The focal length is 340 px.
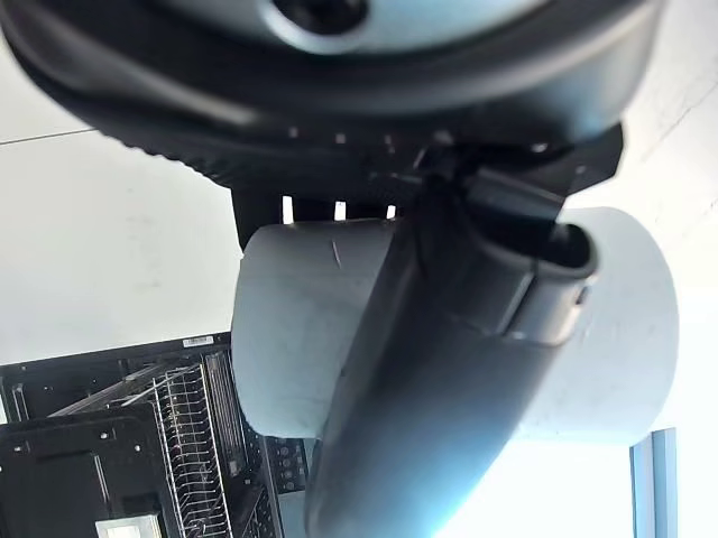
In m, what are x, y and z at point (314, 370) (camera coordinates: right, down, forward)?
(-0.016, 0.024, 0.090)

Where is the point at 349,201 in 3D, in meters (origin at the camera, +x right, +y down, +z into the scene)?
(-0.007, -0.021, 0.089)

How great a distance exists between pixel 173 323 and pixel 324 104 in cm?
87.7

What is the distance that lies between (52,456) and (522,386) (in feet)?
1.994

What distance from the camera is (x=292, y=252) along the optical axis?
9.8cm

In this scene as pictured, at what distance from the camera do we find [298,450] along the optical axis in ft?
2.664

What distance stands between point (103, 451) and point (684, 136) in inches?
51.59

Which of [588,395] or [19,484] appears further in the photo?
[19,484]

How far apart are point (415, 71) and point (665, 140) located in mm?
1105

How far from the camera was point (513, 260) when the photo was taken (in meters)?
0.051

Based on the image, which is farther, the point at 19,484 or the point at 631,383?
the point at 19,484

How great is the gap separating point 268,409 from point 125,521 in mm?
527

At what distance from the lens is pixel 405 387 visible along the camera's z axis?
0.203 ft

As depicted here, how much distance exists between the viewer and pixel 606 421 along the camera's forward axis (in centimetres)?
9.4

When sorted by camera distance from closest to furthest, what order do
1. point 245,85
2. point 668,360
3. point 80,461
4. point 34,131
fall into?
point 245,85
point 668,360
point 80,461
point 34,131

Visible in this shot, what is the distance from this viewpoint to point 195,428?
802 mm

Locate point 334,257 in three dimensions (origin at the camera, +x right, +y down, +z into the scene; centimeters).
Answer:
(-1.2, -0.7, 9.7)

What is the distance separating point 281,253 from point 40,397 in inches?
41.84

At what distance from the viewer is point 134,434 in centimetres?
42.8

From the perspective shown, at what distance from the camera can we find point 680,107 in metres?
0.821

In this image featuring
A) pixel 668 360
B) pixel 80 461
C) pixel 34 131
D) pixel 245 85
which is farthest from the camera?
pixel 34 131

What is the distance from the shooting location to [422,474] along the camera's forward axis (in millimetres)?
69
